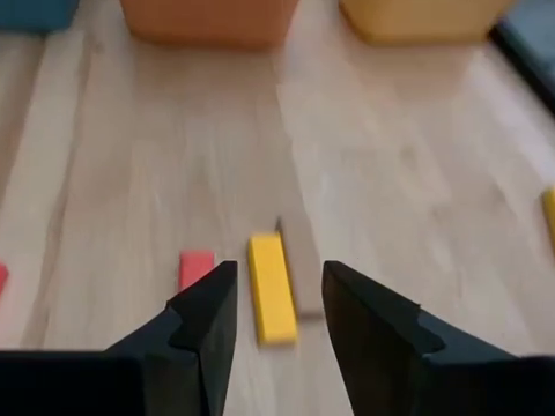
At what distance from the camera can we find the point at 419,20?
444 millimetres

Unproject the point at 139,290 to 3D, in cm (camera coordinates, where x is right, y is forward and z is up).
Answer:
(-9.4, 24.8, -5.6)

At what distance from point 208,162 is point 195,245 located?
0.266 ft

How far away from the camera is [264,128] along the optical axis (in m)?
0.35

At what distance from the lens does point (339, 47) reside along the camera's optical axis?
448 millimetres

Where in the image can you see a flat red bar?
[197, 268]

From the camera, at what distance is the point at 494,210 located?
0.34 meters

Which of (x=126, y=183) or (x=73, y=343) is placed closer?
(x=73, y=343)

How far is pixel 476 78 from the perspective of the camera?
45.3 cm

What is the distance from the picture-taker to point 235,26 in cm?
39.5

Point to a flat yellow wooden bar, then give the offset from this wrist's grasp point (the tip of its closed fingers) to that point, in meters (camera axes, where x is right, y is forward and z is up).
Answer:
(272, 287), offset (-0.006, 0.141, -0.034)

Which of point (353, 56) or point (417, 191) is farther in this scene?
point (353, 56)

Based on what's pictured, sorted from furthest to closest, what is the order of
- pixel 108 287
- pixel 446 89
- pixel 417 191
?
pixel 446 89 → pixel 417 191 → pixel 108 287

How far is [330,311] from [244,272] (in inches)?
6.85

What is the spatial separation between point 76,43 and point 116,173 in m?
0.19

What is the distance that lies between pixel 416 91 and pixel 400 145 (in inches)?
3.57

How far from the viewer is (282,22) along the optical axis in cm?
40.7

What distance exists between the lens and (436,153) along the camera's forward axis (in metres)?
0.37

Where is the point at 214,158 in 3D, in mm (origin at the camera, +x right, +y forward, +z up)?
(-55, 323, 43)
